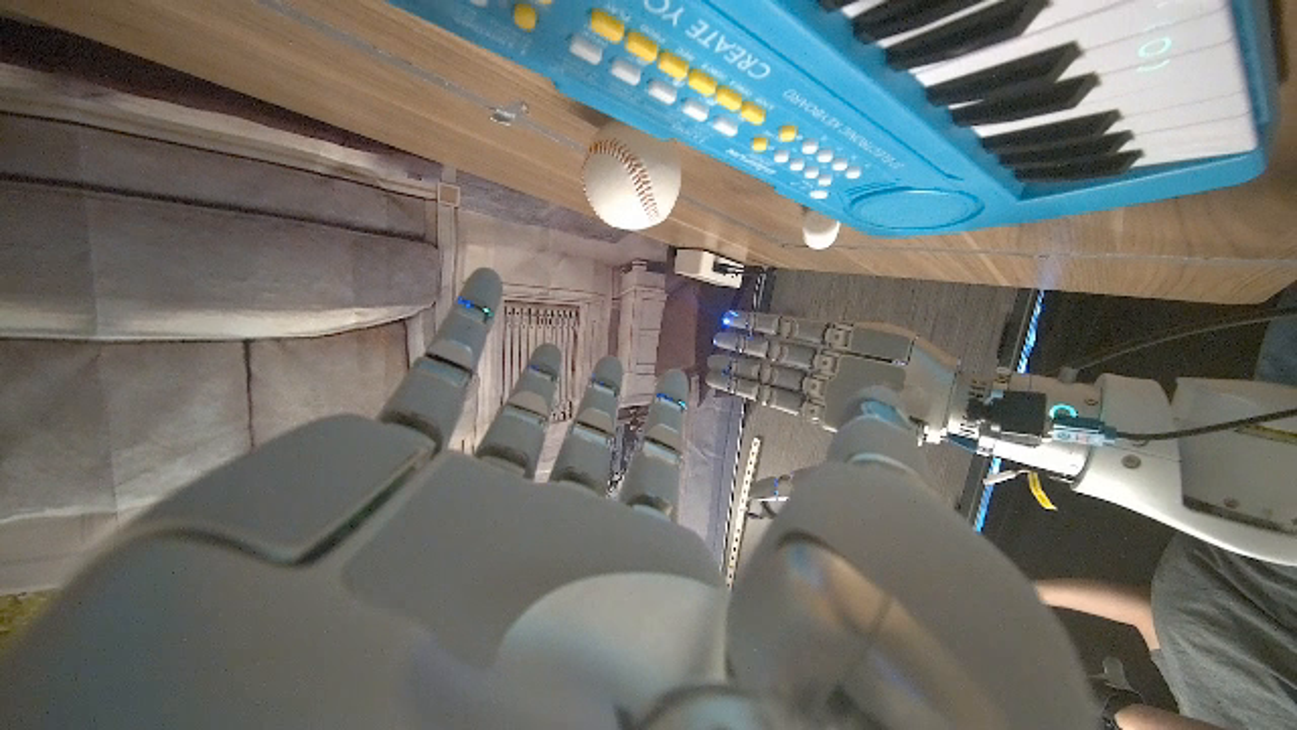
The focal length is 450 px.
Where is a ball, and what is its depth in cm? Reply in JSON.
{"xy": [633, 161], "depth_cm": 28.4}
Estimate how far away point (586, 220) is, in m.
0.717
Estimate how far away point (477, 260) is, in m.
0.627
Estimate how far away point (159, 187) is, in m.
0.416
